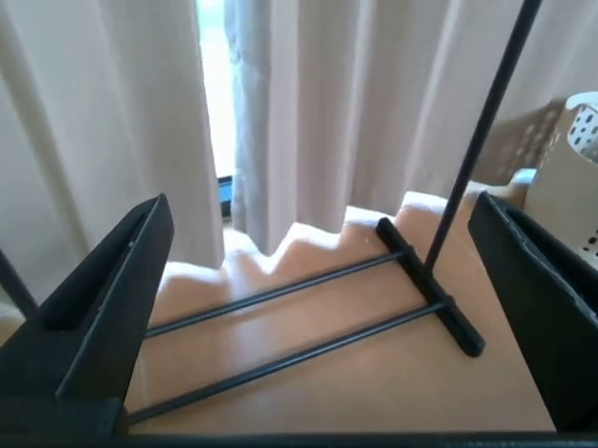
Query: In three-dimensional space, how far apart are point (430, 174) and point (420, 186) (cm)? No need to be exact. Digits only.
Result: 5
Query: Is point (252, 324) less than 40 cm from the camera?
Result: No.
Query: Tell me the distance between the camera and point (219, 337). [cm] No need to be exact. Digits only.
Result: 90
